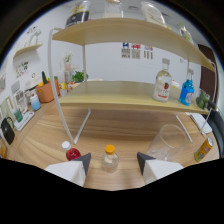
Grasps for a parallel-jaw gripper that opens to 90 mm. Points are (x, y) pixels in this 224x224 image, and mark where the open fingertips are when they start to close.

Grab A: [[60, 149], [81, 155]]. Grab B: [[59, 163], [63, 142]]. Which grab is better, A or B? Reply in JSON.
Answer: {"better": "A", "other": "slips"}

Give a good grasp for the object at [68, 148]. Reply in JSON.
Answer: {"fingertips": [[63, 156], [77, 148]]}

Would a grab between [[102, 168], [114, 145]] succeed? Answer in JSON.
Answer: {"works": true}

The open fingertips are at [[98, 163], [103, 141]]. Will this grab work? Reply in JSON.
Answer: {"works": false, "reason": "slips"}

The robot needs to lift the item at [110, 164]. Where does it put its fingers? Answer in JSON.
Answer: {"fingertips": [[99, 164], [123, 152]]}

